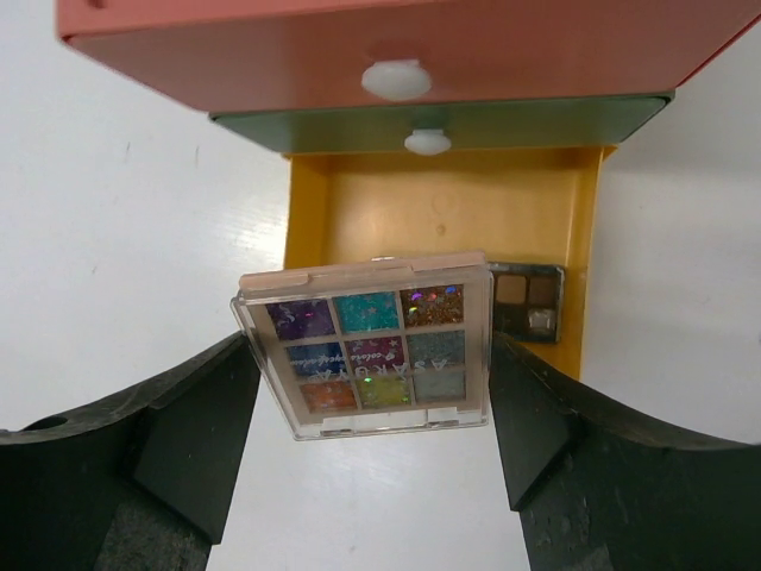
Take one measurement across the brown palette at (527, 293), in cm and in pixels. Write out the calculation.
True span ≈ 5.1 cm
Endpoints: (527, 264), (527, 340)
Span in pixels = 340 - 264 = 76 px
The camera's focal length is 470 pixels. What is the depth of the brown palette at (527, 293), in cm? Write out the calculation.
Distance from the camera = focal length × true span / span in pixels = 470 × 5.1 / 76 = 31.5 cm
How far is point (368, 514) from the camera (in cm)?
34.5
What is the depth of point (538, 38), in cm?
12.8
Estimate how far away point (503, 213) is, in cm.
32.0
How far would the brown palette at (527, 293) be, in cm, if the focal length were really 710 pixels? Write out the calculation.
Distance from the camera = focal length × true span / span in pixels = 710 × 5.1 / 76 = 47.6 cm
